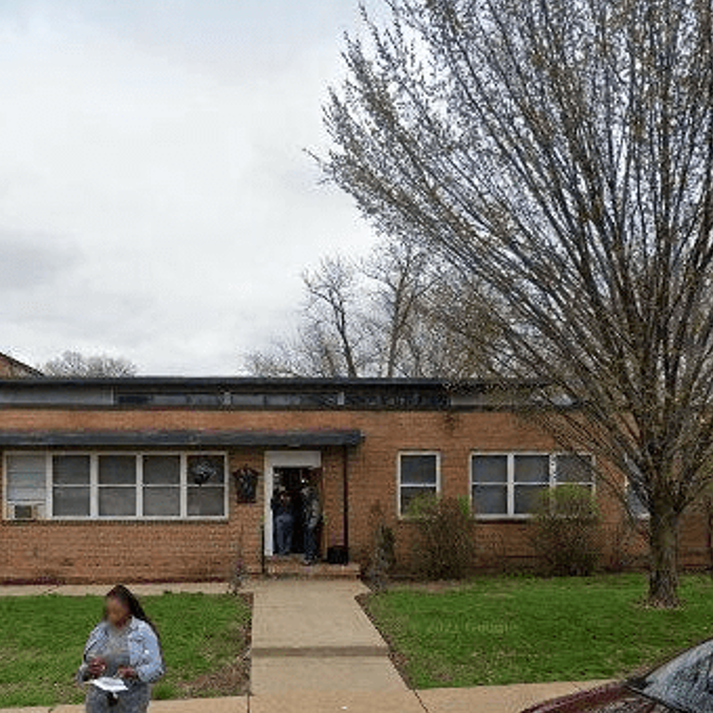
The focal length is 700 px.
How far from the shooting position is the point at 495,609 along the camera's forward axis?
1008cm

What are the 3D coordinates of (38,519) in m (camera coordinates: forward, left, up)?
(13.55, 6.60, -3.37)

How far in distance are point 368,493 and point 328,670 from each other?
24.8ft

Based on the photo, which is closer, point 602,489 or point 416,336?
point 602,489

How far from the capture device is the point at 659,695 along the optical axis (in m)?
4.16

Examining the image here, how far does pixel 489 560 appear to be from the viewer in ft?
48.9

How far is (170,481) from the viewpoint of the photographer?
14.2 m

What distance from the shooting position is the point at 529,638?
27.8ft

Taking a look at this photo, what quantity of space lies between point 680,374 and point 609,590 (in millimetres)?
4358

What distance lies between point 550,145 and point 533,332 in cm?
252

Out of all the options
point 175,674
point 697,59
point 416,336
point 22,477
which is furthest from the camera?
point 416,336

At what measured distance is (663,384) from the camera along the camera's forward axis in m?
9.79

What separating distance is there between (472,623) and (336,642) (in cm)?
206

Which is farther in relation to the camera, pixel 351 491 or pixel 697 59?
pixel 351 491

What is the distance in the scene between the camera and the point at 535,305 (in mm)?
10249

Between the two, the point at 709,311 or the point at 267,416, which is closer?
the point at 709,311

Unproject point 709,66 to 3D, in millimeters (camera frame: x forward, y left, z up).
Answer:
(9108, -3942, 3157)

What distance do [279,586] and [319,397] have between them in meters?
6.07

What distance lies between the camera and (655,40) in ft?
30.2

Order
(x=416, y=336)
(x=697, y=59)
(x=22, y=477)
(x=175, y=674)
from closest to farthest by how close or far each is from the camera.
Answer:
(x=175, y=674), (x=697, y=59), (x=22, y=477), (x=416, y=336)

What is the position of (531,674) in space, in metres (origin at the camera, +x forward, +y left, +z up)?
(7.11, -1.85, -3.37)

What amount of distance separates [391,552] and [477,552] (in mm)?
2214

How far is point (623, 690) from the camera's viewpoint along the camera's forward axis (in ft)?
14.4
